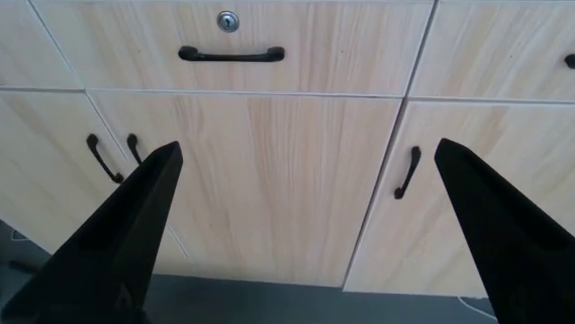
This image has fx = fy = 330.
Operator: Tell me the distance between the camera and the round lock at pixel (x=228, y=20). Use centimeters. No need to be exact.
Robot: around 38 cm
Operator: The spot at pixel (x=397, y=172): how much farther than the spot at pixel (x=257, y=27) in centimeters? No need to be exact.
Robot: around 22 cm
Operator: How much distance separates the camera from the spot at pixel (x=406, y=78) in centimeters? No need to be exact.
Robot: around 45 cm
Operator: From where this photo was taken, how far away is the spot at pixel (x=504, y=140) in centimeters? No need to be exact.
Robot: around 55 cm
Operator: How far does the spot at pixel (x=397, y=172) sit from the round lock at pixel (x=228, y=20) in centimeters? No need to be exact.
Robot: around 40 cm
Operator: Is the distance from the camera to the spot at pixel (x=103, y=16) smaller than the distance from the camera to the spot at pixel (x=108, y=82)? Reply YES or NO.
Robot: YES
